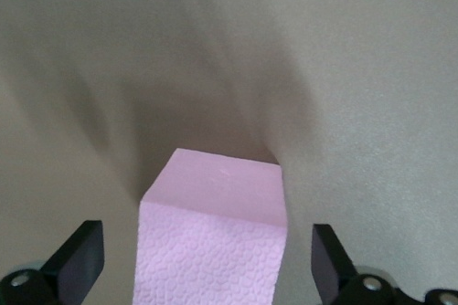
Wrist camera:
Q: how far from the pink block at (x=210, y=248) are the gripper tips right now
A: Approximately 0.023 metres.
